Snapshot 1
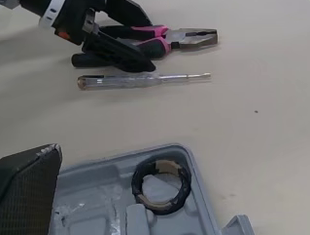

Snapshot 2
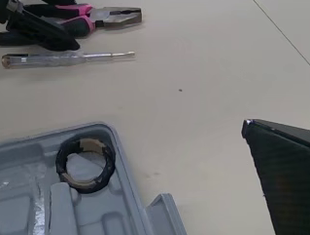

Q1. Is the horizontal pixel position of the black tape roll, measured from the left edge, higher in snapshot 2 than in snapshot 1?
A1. no

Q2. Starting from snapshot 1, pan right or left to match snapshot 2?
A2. right

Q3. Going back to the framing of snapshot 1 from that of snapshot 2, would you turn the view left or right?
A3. left

